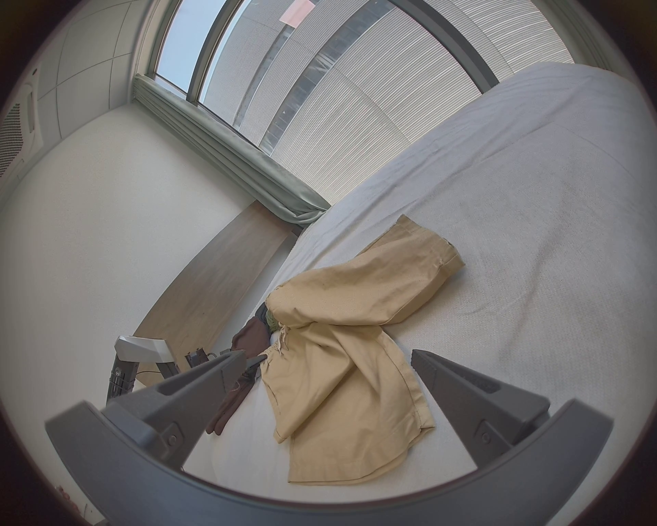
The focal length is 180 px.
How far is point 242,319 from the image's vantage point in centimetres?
98.3

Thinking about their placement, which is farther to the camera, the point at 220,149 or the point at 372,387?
the point at 220,149

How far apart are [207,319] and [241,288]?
0.914 feet

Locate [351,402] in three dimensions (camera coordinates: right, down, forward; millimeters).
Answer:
(28, 170, 183)

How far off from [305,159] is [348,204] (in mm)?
601

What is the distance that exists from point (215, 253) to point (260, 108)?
108.0cm

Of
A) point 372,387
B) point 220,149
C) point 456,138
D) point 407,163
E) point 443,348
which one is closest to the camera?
point 443,348

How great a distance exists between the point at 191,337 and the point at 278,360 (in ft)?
2.395

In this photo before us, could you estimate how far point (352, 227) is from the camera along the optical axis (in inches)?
23.29

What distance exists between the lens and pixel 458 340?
0.462 feet

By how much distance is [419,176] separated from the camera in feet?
1.467

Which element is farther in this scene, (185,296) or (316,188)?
(316,188)

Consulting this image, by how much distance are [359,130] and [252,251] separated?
106.5 cm

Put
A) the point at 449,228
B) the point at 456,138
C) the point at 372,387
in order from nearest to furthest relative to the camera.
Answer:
the point at 372,387 < the point at 449,228 < the point at 456,138

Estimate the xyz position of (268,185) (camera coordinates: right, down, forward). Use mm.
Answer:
(-454, -582, 1228)

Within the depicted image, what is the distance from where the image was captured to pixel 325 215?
121.4 cm

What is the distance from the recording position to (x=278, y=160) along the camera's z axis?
4.065 ft

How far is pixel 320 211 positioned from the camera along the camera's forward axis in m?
1.343

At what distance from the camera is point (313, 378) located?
0.226 m

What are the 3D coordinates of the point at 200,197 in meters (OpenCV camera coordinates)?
(-0.961, -0.489, 1.104)

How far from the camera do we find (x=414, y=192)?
1.341 ft

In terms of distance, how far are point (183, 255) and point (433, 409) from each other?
1284 millimetres

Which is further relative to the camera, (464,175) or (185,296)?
(185,296)
